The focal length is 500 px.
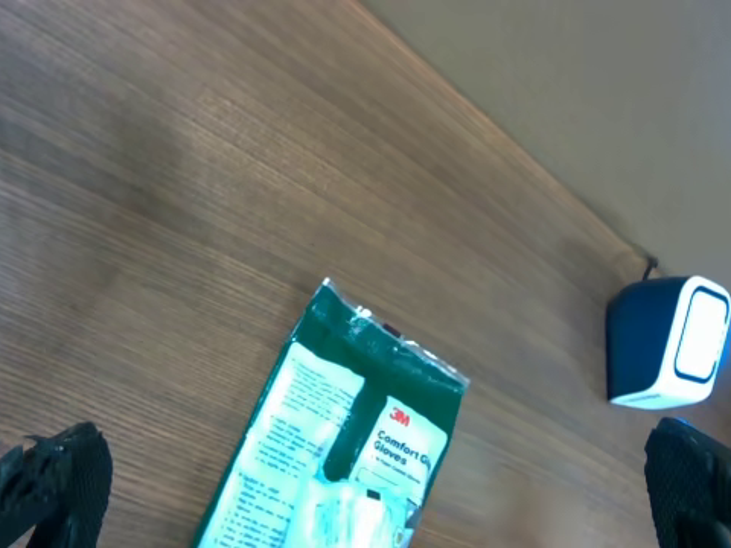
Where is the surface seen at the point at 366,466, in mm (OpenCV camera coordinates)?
(1, 117, 300)

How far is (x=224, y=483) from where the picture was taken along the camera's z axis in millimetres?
259

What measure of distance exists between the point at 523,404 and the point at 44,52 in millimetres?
398

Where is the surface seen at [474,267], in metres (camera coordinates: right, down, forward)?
(0.090, -0.006, 0.405)

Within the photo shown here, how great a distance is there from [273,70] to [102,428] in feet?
0.81

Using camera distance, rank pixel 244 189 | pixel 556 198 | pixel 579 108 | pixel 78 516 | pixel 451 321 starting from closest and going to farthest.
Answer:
pixel 78 516, pixel 244 189, pixel 451 321, pixel 579 108, pixel 556 198

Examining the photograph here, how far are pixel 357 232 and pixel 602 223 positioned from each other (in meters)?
0.31

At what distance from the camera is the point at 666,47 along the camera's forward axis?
1.120 ft

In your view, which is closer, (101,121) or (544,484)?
(101,121)

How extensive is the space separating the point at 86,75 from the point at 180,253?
4.38 inches

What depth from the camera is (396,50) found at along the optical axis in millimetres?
412

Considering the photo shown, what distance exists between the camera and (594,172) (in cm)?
46.8

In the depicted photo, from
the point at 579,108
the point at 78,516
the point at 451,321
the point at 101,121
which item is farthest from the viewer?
the point at 579,108

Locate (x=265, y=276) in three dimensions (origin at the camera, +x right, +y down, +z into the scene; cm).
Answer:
(-6.1, 0.1, 31.0)

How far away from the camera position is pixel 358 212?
0.36 meters

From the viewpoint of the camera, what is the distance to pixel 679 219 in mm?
482

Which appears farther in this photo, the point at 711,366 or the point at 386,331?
the point at 711,366

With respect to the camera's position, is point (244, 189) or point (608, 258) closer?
point (244, 189)

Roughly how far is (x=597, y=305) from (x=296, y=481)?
0.35 metres

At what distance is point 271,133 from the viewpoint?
0.33 meters

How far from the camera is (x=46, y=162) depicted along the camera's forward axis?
10.29 inches

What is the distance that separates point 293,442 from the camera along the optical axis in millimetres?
281

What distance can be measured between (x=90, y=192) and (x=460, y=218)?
265mm
